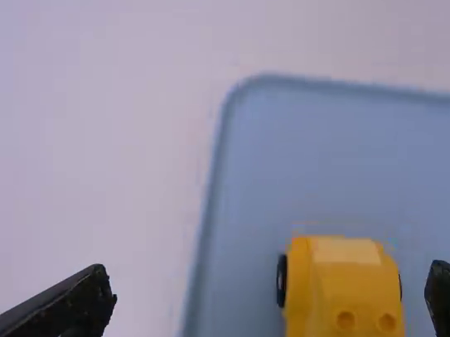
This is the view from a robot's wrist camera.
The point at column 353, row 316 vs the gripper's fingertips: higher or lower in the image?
The point at column 353, row 316 is lower in the image.

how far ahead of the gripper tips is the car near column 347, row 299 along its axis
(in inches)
1.0 in along the approach axis.

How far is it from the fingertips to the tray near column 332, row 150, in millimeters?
Distance is 146 mm.

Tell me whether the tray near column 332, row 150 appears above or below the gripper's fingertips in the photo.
The tray near column 332, row 150 appears above the gripper's fingertips in the photo.

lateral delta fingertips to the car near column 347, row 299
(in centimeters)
Something like 3.3 cm to the right.

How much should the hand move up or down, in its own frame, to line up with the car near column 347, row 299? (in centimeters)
The gripper should go 3.8 cm down.

